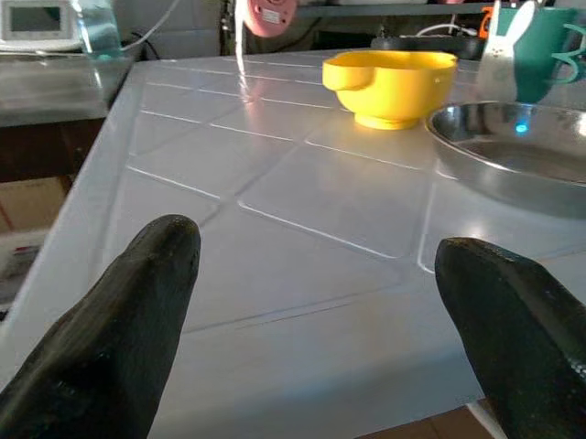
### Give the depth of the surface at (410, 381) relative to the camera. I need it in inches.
5.1 inches

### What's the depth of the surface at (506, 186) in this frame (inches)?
8.1 inches

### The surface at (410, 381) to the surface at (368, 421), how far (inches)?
0.8 inches

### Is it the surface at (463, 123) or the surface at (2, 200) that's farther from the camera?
The surface at (2, 200)

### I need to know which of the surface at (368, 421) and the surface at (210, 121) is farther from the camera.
The surface at (210, 121)

